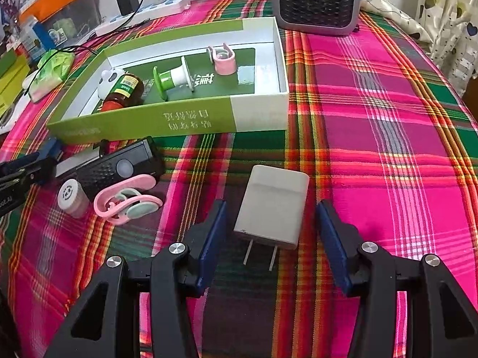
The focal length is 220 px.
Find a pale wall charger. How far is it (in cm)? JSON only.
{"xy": [271, 212], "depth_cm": 10.7}
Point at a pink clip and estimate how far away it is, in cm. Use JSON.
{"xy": [223, 58], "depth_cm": 20.6}
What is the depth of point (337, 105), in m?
0.178
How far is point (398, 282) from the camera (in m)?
0.061
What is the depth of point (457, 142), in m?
0.153
